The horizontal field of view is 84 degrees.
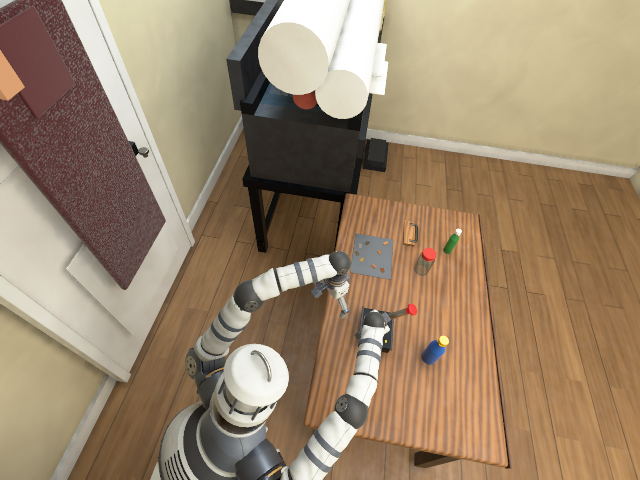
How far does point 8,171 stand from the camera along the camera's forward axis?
3.542ft

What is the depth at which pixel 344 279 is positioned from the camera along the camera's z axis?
1.062m

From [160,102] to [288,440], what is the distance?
1.966 meters

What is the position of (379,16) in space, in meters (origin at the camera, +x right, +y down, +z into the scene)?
(0.307, -1.153, 1.829)

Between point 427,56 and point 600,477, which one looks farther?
point 427,56

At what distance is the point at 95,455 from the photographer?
5.825 feet

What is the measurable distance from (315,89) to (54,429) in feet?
6.212

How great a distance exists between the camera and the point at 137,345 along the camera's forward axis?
2.032 m

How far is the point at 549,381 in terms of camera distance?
6.896ft

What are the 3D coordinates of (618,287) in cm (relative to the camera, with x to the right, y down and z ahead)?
(212.0, 33.7, 251.7)

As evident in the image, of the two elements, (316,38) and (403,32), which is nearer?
(316,38)

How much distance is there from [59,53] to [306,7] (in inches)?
33.54

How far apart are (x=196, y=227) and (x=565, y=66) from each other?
2970 millimetres

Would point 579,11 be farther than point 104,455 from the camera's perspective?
Yes

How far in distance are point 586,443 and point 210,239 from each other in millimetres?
2588

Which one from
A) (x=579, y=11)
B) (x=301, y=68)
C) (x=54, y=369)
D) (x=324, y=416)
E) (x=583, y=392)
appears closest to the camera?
(x=324, y=416)

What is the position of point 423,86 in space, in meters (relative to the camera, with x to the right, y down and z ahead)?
(0.848, -1.257, 2.903)

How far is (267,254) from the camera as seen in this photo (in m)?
2.538

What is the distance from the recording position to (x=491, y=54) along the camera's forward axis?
2.624 m

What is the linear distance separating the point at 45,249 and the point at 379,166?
243.7 centimetres

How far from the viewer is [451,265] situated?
159.4 cm

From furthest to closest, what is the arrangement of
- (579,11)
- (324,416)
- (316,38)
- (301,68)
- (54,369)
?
(579,11) > (54,369) > (301,68) > (316,38) > (324,416)

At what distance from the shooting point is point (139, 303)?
1939 mm
